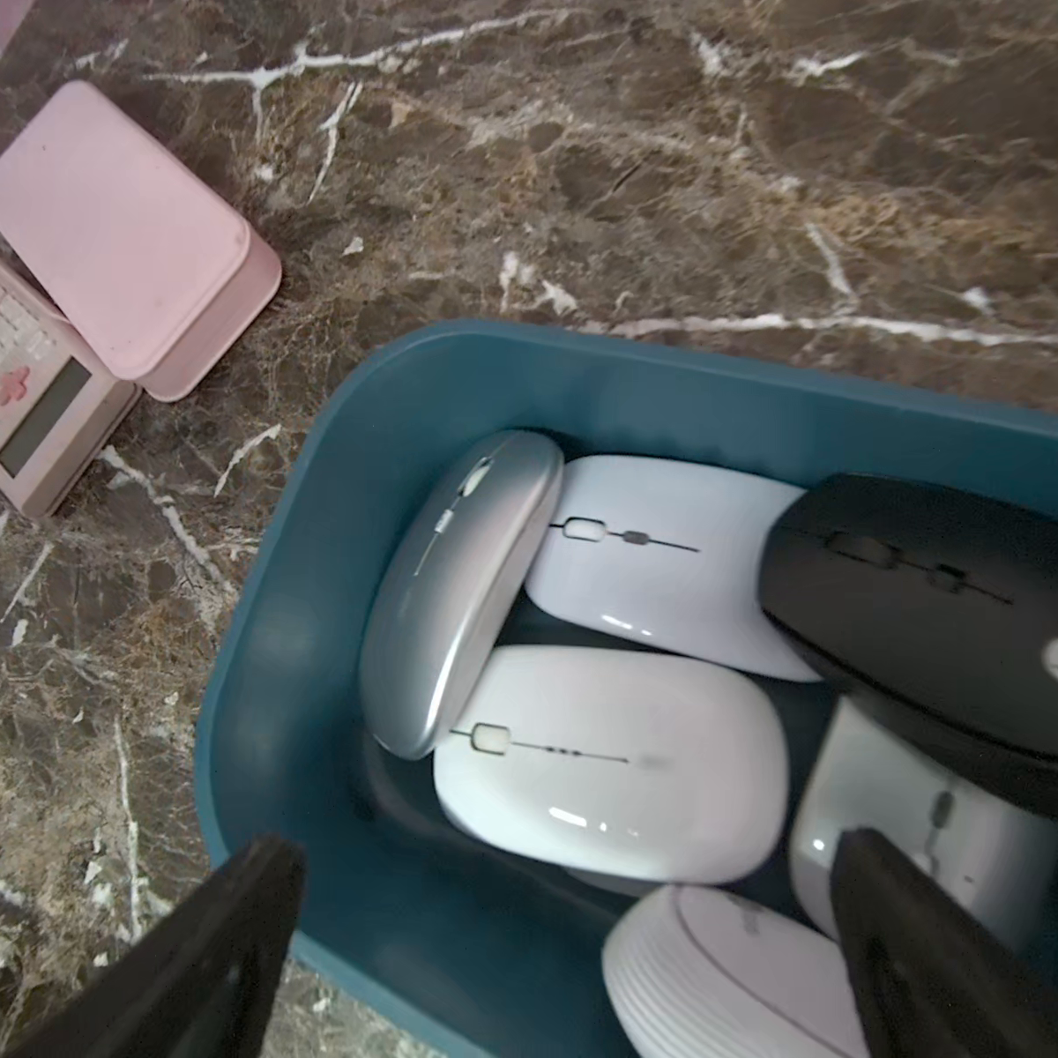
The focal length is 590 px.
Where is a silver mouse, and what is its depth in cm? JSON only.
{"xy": [458, 586], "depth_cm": 19.0}
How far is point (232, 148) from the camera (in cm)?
33.2
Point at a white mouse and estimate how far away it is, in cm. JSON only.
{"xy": [614, 760], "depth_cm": 16.7}
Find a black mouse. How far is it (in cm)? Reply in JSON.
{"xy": [980, 632], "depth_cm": 13.5}
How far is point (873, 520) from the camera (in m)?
0.154
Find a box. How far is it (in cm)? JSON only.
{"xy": [631, 375], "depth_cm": 17.3}
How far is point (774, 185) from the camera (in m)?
0.239
